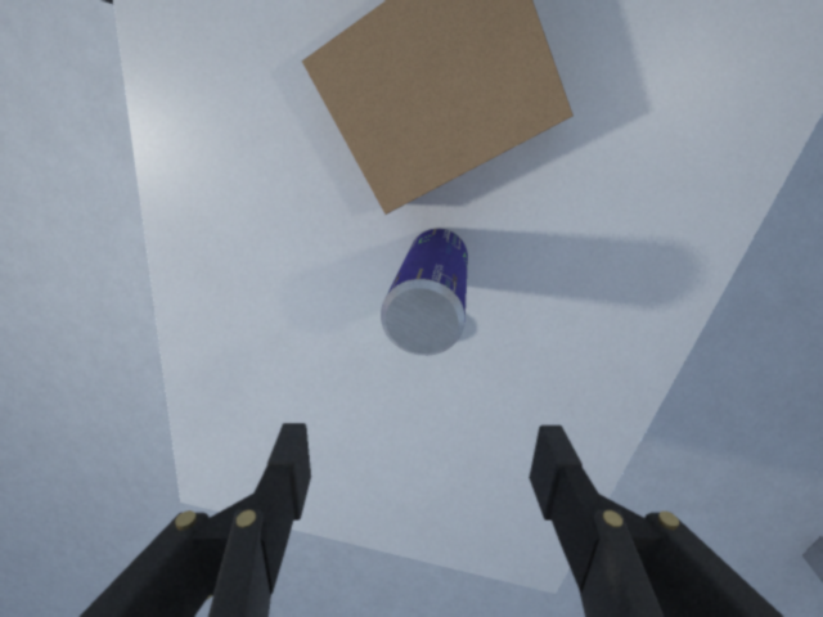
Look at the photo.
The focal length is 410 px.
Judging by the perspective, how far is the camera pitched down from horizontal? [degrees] 64
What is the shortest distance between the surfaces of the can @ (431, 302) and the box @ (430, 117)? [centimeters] 3.2
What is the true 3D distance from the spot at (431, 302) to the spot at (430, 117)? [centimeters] 13.4
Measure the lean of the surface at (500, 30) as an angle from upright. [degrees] 90
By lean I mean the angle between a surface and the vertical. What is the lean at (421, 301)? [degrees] 90
